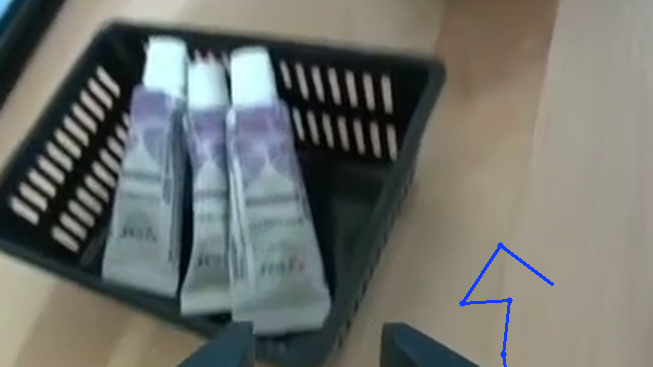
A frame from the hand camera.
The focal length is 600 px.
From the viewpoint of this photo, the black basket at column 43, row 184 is 236 millimeters away.
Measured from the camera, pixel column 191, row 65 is 236 millimeters away.
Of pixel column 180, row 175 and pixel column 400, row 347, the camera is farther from pixel column 180, row 175.
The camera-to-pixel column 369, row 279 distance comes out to 220 millimeters.
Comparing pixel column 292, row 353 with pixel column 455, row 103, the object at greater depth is pixel column 455, row 103.
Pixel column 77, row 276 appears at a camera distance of 192 millimeters.
